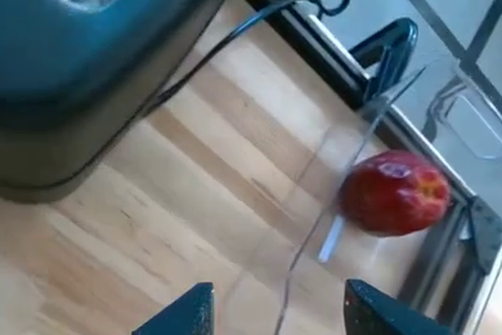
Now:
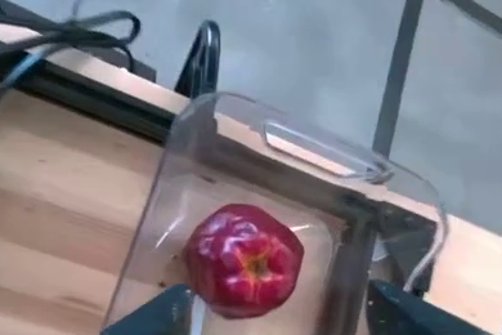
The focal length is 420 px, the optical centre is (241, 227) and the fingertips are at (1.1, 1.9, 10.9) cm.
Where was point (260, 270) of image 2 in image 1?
[427, 194]
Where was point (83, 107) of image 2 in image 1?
[305, 47]
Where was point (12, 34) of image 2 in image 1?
out of view
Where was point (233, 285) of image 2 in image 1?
[407, 197]
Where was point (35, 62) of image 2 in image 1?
[289, 3]
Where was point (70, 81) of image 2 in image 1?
[304, 25]
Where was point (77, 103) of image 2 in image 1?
[303, 43]
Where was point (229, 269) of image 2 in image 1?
[410, 185]
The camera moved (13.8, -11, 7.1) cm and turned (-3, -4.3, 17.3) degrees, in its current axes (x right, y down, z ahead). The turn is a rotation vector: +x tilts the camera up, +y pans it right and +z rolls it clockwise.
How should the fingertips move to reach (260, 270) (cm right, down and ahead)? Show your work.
In image 1: (427, 194)
Lens distortion: small
With the camera's turn undone = (427, 194) rotated by (3, 4.3, -17.3) degrees = (445, 109)
Disparity in x = 445 - 260 = 185 px
Pixels from centre = 445 - 241 = 204 px
Depth = (focal length * move right - pixels from centre * move ahead) / disparity = (420 * 13.8 - 204 * 7.1) / 185 = (5796 - 1448.4) / 185 = 4347.6 / 185 = 23.5 cm
Right of the camera = (x - centre x) * depth / focal length = (260 - 241) * 23.5 / 420 = 1.1 cm
Down from the camera = (y - centre y) * depth / focal length = (270 - 227) * 23.5 / 420 = 2.4 cm
Offset = (right, down, depth) - fingertips = (1.1, 2.4, 23.5) - (1.1, 1.9, 10.9) = (0.0, 0.5, 12.6) cm
Between the fingers? no
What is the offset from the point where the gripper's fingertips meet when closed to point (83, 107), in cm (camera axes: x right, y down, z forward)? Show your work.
In image 1: (305, 47)
Lens distortion: small
With the camera's turn undone = (305, 47) rotated by (3, 4.3, -17.3) degrees = (277, 3)
Disparity in x = 277 - 83 = 194 px
Pixels from centre = 277 - 241 = 36 px
Depth = (focal length * move right - pixels from centre * move ahead) / disparity = (420 * 13.8 - 36 * 7.1) / 194 = (5796 - 255.6) / 194 = 5540.4 / 194 = 28.6 cm
Right of the camera = (x - centre x) * depth / focal length = (83 - 241) * 28.6 / 420 = -10.8 cm
Down from the camera = (y - centre y) * depth / focal length = (107 - 227) * 28.6 / 420 = -8.2 cm
Offset = (right, down, depth) - fingertips = (-10.8, -8.2, 28.6) - (1.1, 1.9, 10.9) = (-11.9, -10.1, 17.7) cm
Between the fingers? no
